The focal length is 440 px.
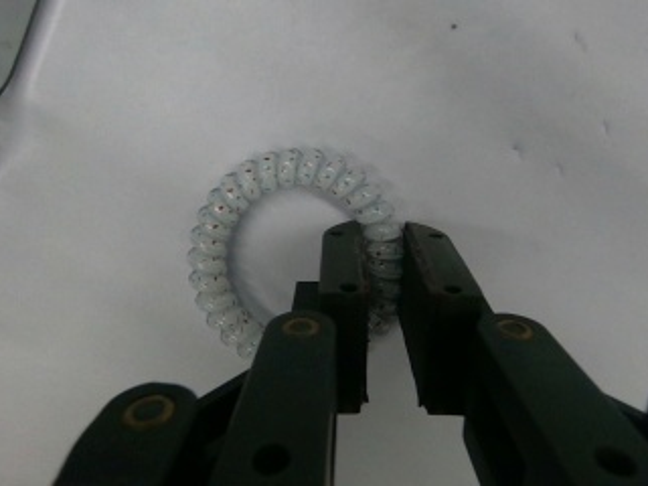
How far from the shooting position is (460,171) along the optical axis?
104 mm

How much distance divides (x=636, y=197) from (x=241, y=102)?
9.8 cm

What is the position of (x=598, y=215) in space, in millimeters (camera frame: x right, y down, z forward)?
(68, -7, 105)

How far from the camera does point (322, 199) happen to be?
10.1cm

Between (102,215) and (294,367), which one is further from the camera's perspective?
(102,215)

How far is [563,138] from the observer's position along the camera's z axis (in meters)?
0.101

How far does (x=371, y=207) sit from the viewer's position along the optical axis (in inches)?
3.76

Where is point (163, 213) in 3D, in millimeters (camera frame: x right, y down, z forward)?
(-39, -7, 109)

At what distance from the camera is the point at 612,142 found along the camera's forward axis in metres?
0.101

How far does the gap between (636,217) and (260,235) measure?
9.3 cm

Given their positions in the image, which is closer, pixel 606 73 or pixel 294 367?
pixel 294 367

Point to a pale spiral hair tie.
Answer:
(266,191)

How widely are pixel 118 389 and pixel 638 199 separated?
5.60 inches

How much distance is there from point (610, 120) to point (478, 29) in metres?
0.038

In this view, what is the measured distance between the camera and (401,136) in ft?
0.337

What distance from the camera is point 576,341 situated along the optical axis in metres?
0.112

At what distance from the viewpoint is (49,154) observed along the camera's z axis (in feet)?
0.350
